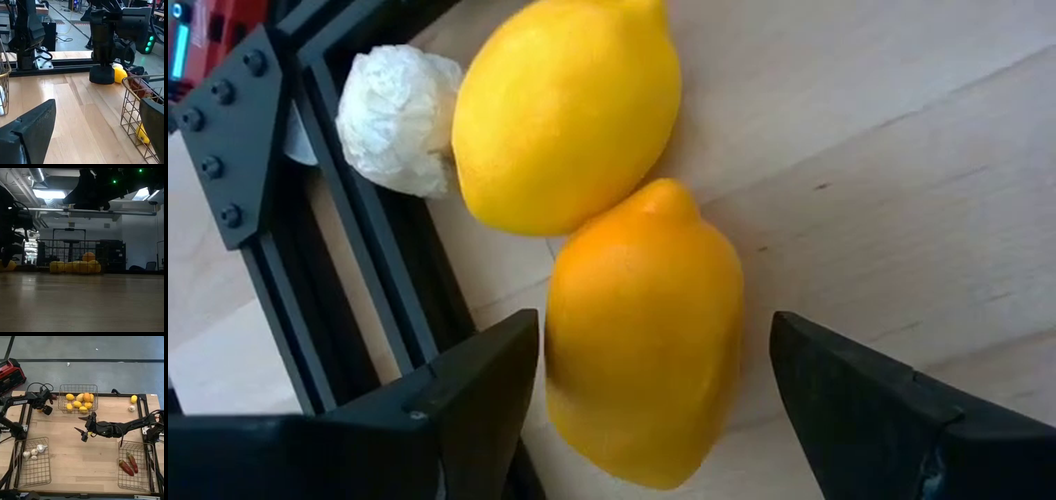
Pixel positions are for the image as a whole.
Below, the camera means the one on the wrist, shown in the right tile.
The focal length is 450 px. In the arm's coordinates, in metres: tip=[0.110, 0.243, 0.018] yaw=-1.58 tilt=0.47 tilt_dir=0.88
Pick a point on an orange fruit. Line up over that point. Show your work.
Orange fruit: at (645, 333)
Where the gripper would land: (658, 331)
Offset right in the image ≈ 0.002 m
Offset up in the image ≈ 0.004 m
Image right, in the arm's axes = (cos(yaw), sin(yaw)) = (cos(-1.58), sin(-1.58)) = (-0.009, -1.000)
Image up, in the arm's axes = (-sin(yaw), cos(yaw)) = (1.000, -0.009)
Move = offset right * image right + offset up * image up = 0.002 * (-0.009, -1.000) + 0.004 * (1.000, -0.009) = (0.004, -0.002) m
Goal = tip + move = (0.110, 0.243) + (0.004, -0.002) = (0.114, 0.241) m
Distance to move = sqrt(0.004^2 + (-0.002)^2) = 0.004 m
Already lined up (within 0.02 m)? 0.004 < 0.02, so yes
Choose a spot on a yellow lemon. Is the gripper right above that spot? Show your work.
Yellow lemon: at (569, 112)
Where the gripper would land: (658, 331)
Offset right in the image ≈ -0.014 m
Offset up in the image ≈ 0.050 m
Image right, in the arm's axes = (cos(yaw), sin(yaw)) = (cos(-1.58), sin(-1.58)) = (-0.009, -1.000)
Image up, in the arm's axes = (-sin(yaw), cos(yaw)) = (1.000, -0.009)
Move = offset right * image right + offset up * image up = -0.014 * (-0.009, -1.000) + 0.050 * (1.000, -0.009) = (0.050, 0.014) m
Goal = tip + move = (0.110, 0.243) + (0.050, 0.014) = (0.160, 0.257) m
Distance to move = sqrt(0.050^2 + 0.014^2) = 0.052 m
Lined up (within 0.02 m)? 0.052 >= 0.02, so no
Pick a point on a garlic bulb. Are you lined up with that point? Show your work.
Garlic bulb: at (395, 119)
Where the gripper would land: (658, 331)
Offset right in the image ≈ -0.064 m
Offset up in the image ≈ 0.053 m
Image right, in the arm's axes = (cos(yaw), sin(yaw)) = (cos(-1.58), sin(-1.58)) = (-0.009, -1.000)
Image up, in the arm's axes = (-sin(yaw), cos(yaw)) = (1.000, -0.009)
Move = offset right * image right + offset up * image up = -0.064 * (-0.009, -1.000) + 0.053 * (1.000, -0.009) = (0.054, 0.064) m
Goal = tip + move = (0.110, 0.243) + (0.054, 0.064) = (0.164, 0.307) m
Distance to move = sqrt(0.054^2 + 0.064^2) = 0.084 m
Lined up (within 0.02 m)? 0.084 >= 0.02, so no
